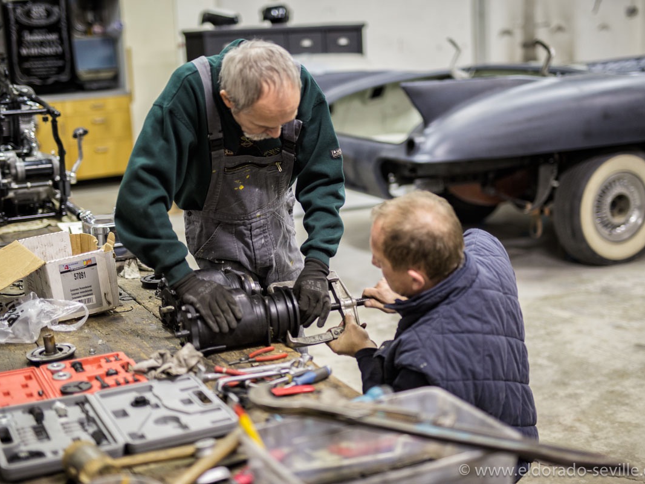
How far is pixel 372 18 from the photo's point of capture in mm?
9287

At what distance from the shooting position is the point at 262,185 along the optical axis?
7.56 feet

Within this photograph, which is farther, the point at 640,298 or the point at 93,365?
the point at 640,298

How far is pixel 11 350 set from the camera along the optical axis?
2071mm

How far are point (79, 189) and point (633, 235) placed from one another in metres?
5.72

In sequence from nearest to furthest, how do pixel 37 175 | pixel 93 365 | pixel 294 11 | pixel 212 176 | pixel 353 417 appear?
pixel 353 417 → pixel 93 365 → pixel 212 176 → pixel 37 175 → pixel 294 11

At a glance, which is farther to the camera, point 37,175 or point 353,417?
point 37,175

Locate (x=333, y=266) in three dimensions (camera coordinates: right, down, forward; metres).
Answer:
(0.08, 0.17, 5.18)

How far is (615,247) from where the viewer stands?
4.92 m

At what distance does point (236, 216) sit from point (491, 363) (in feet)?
3.24

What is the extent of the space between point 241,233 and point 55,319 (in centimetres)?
60

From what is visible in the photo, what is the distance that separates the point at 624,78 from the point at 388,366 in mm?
3767

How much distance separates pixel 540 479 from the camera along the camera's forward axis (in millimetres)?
2670

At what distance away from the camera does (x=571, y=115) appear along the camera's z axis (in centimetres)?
453

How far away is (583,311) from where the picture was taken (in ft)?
13.9

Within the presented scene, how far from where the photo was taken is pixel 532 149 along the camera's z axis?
177 inches

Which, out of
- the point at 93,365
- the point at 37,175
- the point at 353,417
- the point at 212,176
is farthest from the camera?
the point at 37,175

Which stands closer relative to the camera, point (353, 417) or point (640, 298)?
point (353, 417)

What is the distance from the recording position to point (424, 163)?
4412 millimetres

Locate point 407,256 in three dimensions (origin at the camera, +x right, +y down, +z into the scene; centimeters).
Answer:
(18, 3, 160)

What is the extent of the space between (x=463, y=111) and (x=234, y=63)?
2827mm

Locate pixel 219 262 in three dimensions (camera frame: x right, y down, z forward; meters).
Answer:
(-0.33, 0.06, 2.35)

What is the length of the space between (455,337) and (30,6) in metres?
7.37
